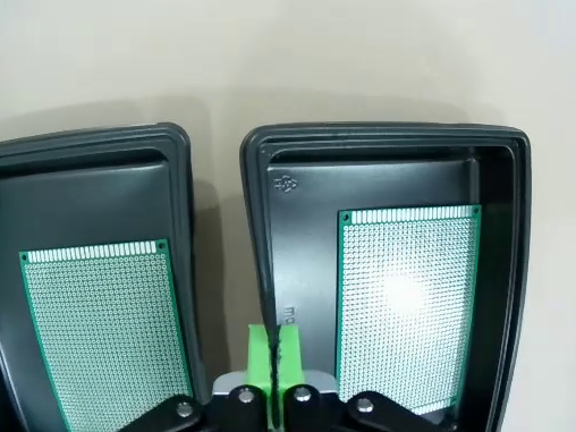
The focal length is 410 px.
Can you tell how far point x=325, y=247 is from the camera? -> Around 0.174 meters.
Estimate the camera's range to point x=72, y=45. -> Depth: 0.165 meters.
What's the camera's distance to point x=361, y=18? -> Around 0.181 meters.
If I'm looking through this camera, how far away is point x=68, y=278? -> Approximately 0.175 meters.
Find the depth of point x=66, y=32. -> I'd estimate 0.163 meters.
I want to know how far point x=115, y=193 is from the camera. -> The depth is 0.171 meters.
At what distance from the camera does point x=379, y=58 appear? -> 0.185 meters from the camera.
